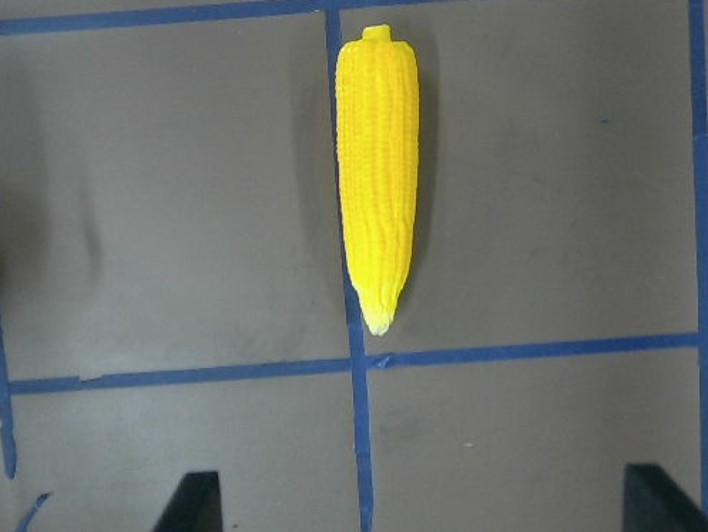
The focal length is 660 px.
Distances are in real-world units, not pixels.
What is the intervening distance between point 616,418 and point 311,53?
1.050ft

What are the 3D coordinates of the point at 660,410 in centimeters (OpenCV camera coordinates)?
(21.0, 9.9, 45.1)

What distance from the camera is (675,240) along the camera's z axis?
0.436m

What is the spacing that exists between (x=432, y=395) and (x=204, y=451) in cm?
16.2

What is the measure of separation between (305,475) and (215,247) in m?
0.169

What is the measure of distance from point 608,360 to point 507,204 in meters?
0.127

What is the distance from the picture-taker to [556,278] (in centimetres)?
44.1

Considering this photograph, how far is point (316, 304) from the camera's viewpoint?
44.7 centimetres

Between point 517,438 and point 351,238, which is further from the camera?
point 517,438

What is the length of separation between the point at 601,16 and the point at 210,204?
0.283 metres

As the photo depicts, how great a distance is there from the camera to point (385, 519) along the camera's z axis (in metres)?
0.466

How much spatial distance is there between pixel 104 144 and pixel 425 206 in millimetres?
215

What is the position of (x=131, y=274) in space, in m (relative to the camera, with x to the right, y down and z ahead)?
(-0.149, 0.006, 0.447)

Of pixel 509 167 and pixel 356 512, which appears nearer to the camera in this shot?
pixel 509 167

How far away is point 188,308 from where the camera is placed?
450 millimetres

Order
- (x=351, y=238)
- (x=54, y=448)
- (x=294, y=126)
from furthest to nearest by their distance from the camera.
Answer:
(x=54, y=448) → (x=294, y=126) → (x=351, y=238)

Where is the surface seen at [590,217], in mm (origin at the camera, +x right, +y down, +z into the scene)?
(157, -32, 435)

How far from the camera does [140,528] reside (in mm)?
471

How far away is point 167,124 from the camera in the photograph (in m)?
0.434

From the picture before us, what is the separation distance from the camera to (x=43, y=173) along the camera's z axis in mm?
440

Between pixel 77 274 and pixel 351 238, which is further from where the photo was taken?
pixel 77 274

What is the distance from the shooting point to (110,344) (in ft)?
1.490

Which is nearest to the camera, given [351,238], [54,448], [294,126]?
[351,238]
